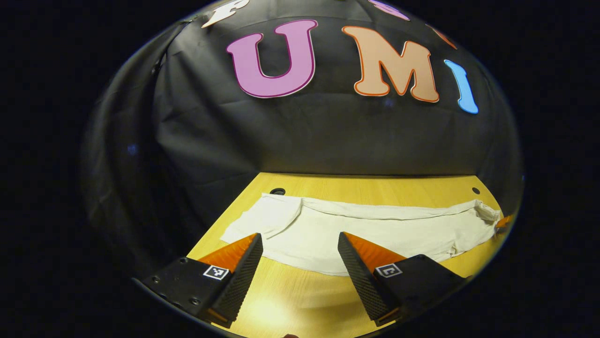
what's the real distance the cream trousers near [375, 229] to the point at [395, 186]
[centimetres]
24.5 cm
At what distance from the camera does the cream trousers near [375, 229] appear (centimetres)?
32.4 cm
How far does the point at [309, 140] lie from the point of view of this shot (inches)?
19.6 in
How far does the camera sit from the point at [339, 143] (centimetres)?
48.0 cm
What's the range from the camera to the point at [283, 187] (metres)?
0.564 m
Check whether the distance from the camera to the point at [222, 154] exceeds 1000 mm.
no
